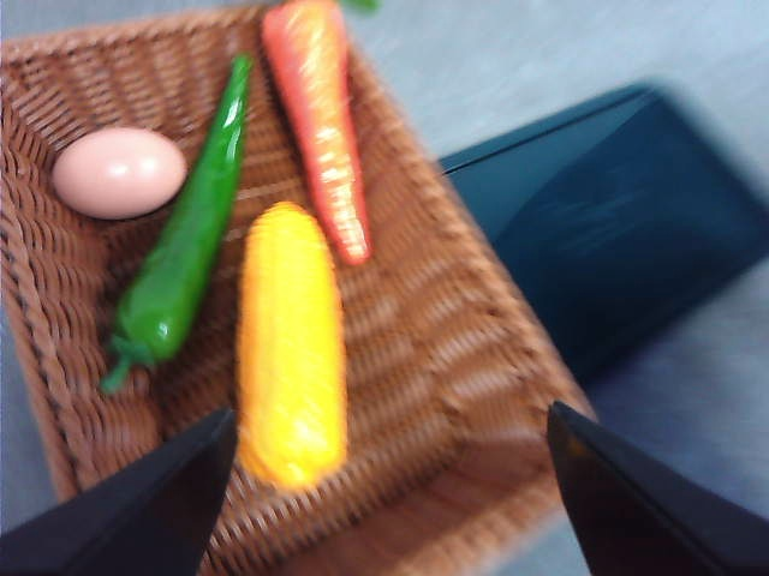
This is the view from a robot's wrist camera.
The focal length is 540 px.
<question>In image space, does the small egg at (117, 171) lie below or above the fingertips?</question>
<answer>above</answer>
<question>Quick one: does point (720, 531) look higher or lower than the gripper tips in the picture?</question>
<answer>lower</answer>
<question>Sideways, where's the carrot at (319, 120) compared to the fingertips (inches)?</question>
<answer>left 1.6 in</answer>
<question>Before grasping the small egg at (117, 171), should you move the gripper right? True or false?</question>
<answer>false</answer>
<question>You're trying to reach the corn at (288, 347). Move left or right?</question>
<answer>left</answer>
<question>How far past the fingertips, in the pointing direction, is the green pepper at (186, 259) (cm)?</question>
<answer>14.1 cm</answer>
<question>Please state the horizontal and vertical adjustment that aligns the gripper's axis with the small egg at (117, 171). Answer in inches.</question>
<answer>left 5.2 in; up 1.3 in</answer>
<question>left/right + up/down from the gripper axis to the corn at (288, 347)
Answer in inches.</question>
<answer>left 1.8 in; down 1.3 in</answer>
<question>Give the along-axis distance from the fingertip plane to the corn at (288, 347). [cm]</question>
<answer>10.2 cm</answer>
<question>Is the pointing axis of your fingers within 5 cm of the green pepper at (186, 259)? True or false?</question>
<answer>false</answer>
